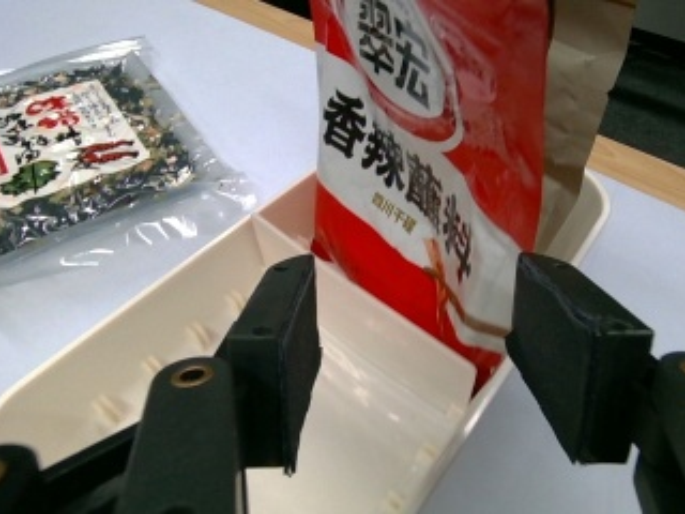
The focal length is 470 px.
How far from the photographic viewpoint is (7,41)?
454 millimetres

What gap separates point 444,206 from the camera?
164 millimetres

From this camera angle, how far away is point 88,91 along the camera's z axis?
0.378 metres

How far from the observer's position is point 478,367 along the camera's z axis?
172 mm

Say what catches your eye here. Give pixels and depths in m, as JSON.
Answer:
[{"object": "red packet", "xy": [427, 138], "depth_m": 0.156}]

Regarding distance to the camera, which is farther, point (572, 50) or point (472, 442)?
point (472, 442)

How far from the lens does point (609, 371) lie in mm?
67

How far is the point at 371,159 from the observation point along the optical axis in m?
0.203

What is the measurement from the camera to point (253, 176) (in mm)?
332

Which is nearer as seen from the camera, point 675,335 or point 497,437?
point 497,437

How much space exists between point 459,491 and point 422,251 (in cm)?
10.9

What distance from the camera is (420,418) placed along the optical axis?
211mm

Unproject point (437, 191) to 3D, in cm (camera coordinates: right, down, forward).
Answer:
(3.4, -2.3, 16.5)

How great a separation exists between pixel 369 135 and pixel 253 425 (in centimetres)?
15.2

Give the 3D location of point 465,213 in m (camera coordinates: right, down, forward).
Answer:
(0.040, -0.014, 0.148)

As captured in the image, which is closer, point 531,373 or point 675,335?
point 531,373

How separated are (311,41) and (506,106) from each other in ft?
1.302

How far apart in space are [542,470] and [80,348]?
0.207 meters
